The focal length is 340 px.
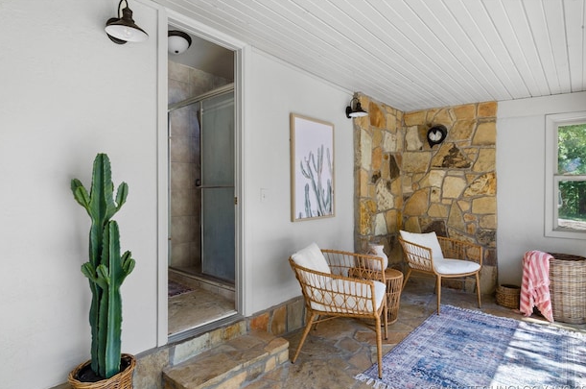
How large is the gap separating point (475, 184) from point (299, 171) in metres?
2.44

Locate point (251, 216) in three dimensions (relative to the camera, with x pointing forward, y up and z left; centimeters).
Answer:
(269, -17, 32)

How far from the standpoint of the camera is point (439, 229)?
4443mm

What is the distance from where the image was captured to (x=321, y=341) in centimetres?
282

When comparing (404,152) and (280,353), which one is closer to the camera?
(280,353)

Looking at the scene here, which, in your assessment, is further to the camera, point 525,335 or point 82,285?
point 525,335

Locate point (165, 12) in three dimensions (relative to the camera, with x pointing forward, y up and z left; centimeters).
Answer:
(210, 110, 78)

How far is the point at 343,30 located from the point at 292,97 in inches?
33.9

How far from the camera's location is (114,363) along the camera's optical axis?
1642 mm

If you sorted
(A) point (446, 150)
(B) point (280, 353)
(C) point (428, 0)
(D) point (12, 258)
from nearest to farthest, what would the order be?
(D) point (12, 258) < (C) point (428, 0) < (B) point (280, 353) < (A) point (446, 150)

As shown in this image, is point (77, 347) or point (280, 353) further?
point (280, 353)

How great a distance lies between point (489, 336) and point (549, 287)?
101 cm

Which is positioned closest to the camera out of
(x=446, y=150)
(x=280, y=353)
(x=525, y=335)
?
(x=280, y=353)

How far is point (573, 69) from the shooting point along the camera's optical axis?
3023mm

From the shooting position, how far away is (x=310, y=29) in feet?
7.62

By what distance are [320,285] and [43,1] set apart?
2.28 m

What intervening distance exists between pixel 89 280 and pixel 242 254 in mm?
1121

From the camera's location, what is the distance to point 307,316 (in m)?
3.17

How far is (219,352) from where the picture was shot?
7.48 ft

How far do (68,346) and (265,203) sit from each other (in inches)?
61.8

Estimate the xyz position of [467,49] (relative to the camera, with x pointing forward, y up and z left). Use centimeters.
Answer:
(263, 111, -134)

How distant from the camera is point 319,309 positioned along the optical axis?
2465mm

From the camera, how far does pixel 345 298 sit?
2.38 m
